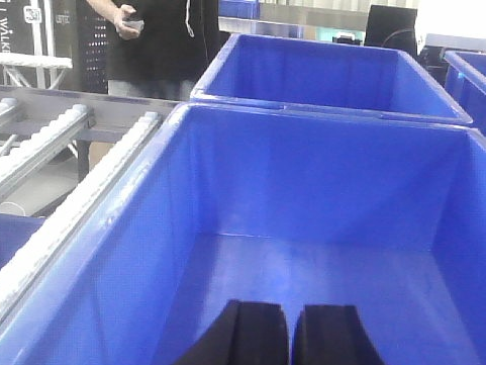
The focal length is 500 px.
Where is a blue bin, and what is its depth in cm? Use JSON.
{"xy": [270, 73], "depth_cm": 99.5}
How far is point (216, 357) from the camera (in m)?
0.091
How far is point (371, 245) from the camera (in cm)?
63.5
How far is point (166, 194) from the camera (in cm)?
46.5
